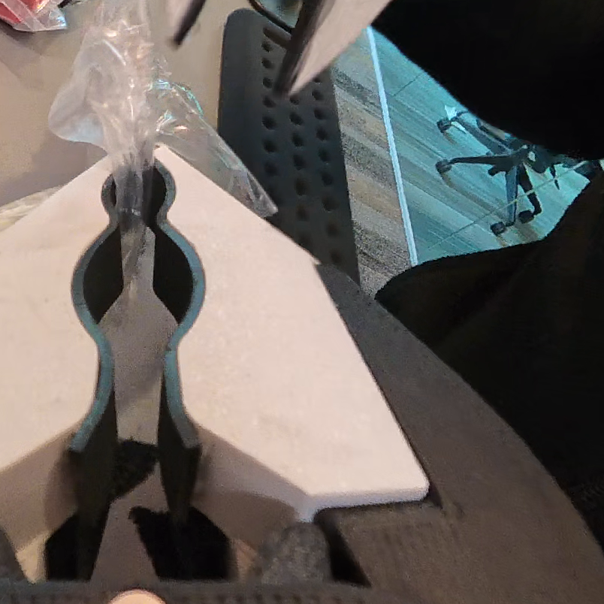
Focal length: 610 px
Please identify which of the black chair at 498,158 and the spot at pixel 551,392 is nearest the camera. The spot at pixel 551,392.
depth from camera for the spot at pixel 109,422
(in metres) ~0.078 m.
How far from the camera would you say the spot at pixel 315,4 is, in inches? ~5.1 in.
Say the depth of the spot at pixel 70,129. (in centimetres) ~13.7 cm.
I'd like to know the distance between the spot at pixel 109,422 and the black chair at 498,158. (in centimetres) ~333.5 cm.
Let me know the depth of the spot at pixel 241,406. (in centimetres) ~7.6 cm.
